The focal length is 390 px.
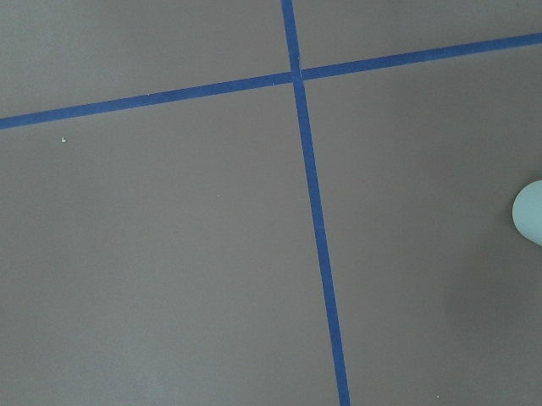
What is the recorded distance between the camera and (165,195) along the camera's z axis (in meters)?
0.366

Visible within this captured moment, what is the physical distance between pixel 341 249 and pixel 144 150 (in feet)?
0.672

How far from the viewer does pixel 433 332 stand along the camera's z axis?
369 millimetres

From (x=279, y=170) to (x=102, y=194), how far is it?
16.7 centimetres

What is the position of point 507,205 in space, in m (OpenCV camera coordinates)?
(0.217, 0.000, 0.360)

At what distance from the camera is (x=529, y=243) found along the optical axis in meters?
0.362

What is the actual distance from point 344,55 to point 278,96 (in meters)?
0.069

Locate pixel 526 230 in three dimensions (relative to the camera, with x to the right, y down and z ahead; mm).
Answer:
(218, 22, 335)

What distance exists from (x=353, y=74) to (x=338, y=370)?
0.277 m

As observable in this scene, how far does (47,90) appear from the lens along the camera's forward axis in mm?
361

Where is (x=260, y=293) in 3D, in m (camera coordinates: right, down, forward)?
(-0.010, 0.084, 0.370)

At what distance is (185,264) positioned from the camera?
36.9 centimetres

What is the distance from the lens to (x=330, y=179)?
1.187ft

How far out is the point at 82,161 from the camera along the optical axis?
14.37 inches

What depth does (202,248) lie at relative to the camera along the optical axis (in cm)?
36.8

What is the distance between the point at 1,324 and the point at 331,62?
399 mm

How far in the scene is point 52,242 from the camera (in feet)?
1.215

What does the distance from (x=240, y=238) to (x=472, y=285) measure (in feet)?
0.721
